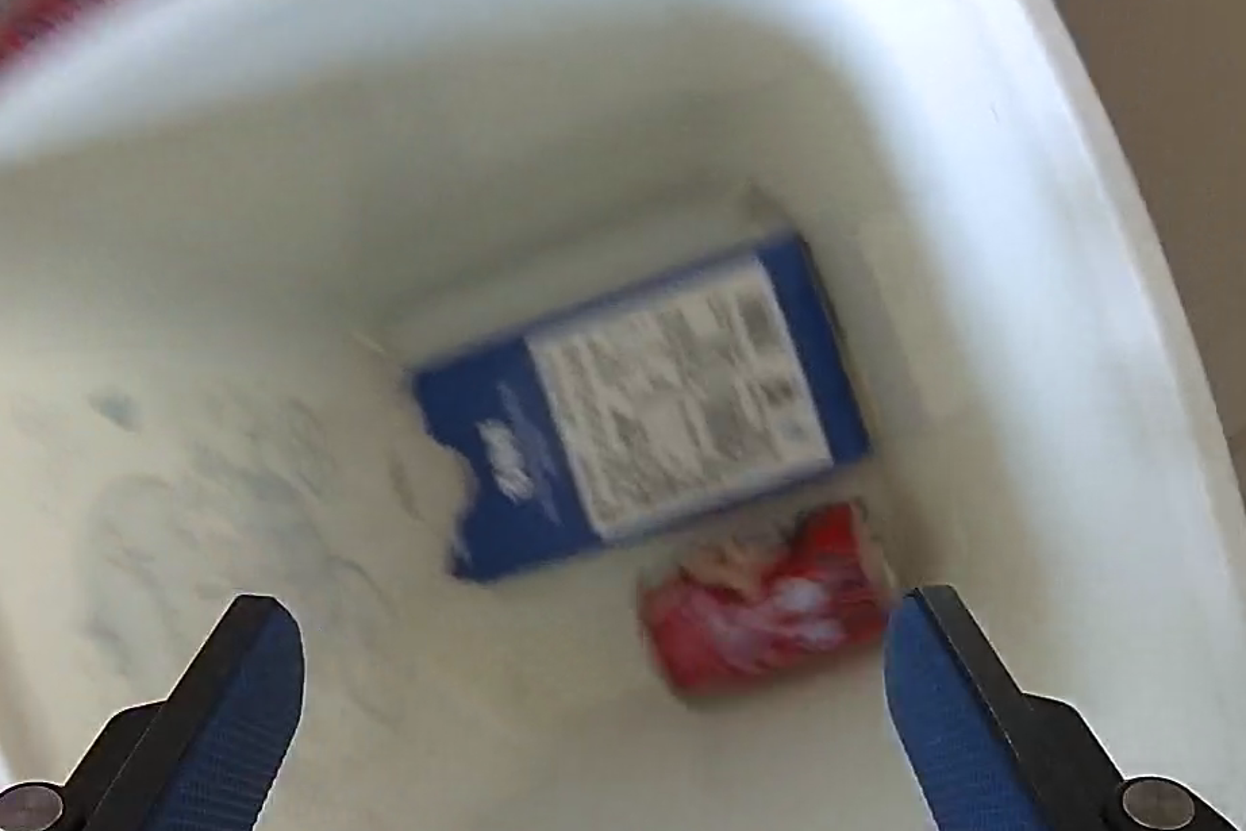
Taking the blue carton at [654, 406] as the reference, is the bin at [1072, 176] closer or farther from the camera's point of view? Closer.
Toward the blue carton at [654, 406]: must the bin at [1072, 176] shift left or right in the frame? Left.
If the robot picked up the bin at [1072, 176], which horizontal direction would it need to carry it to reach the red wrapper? Left.
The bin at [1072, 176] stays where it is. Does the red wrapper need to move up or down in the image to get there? Up.
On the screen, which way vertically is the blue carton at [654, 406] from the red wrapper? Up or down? Up.
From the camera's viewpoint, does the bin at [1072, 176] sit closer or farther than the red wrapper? Closer.
